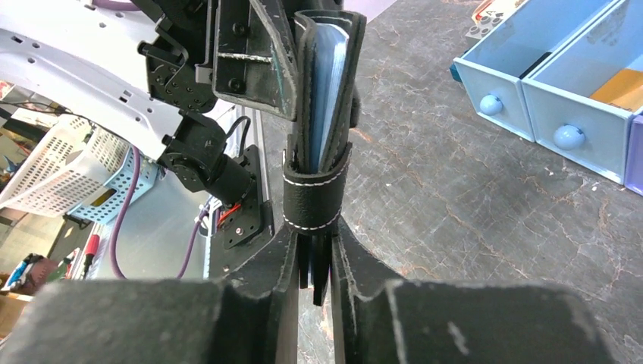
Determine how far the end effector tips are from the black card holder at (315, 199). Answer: Approx. 0.044 metres.
